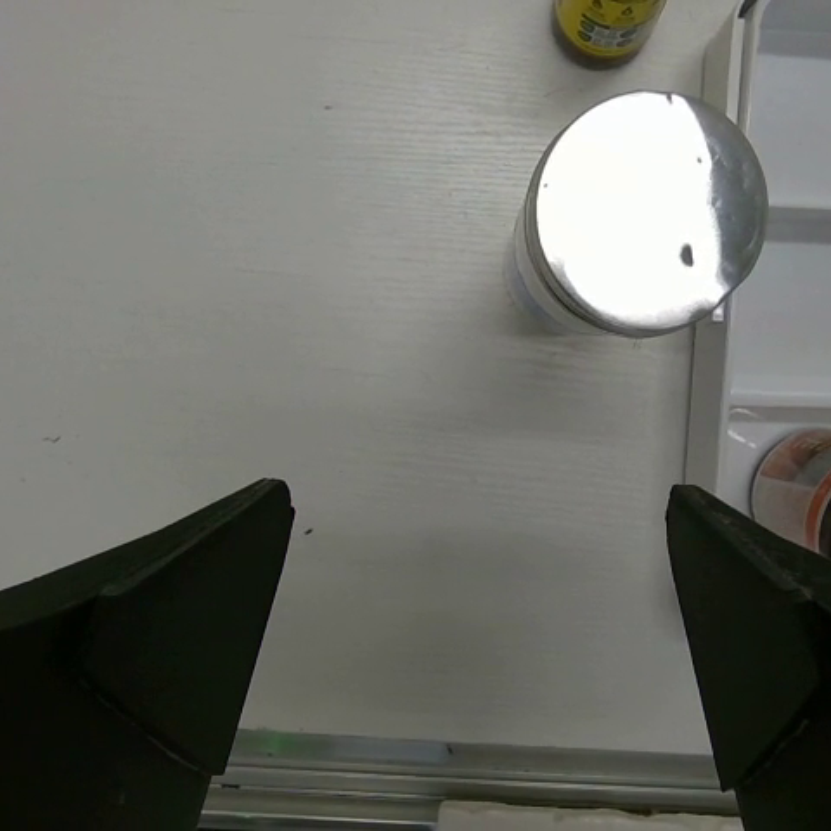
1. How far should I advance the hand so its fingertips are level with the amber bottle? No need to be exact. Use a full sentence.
Counting only the direction the gripper points, the amber bottle is ahead of the jaw tips by 200 mm.
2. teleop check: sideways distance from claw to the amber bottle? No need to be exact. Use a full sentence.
The horizontal offset in the image from the tool tip to the amber bottle is 45 mm right.
